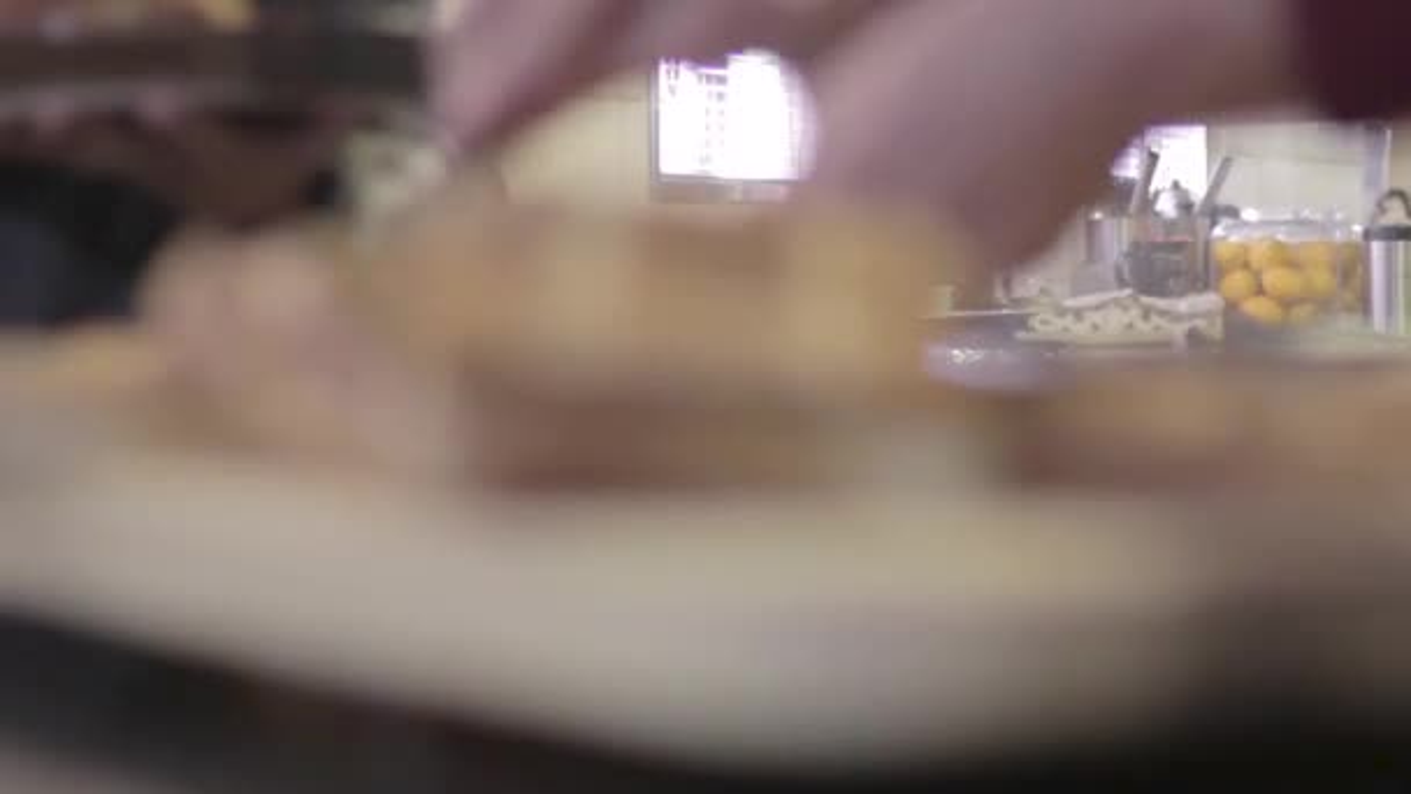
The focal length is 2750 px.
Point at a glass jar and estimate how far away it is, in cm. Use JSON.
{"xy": [1289, 270], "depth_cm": 355.8}
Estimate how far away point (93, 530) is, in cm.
110.2
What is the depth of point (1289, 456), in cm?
109.3
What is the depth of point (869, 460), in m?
1.06
